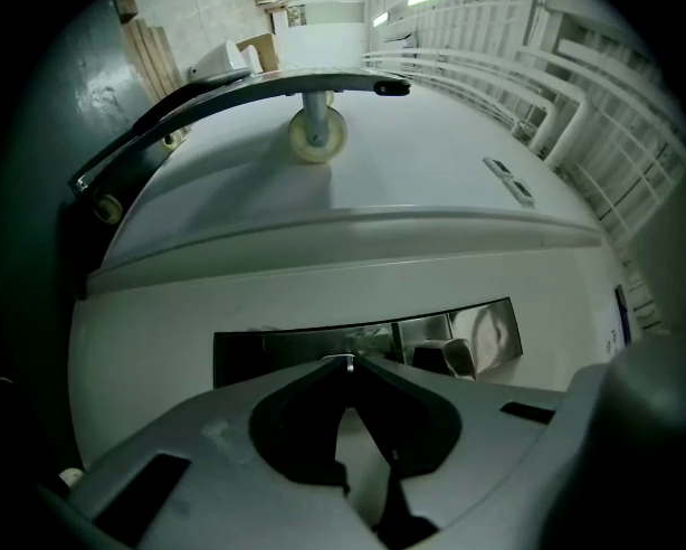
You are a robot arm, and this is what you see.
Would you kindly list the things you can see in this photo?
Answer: I can see a grey and black gripper, a white panelled surface, a pale caster wheel, a long dark curved bar, a shiny rectangular panel or opening, white pipes and some wooden boards.
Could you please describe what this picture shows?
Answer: A wide-angle view from a gripper shows a large white surface with a caster wheel above it, a dark-edged reflective opening or panel, and white pipes along a wall in the background.
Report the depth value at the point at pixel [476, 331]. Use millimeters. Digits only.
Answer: 134
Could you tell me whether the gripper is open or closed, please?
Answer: The gripper appears to be closed, with its dark fingertips meeting at the tip.
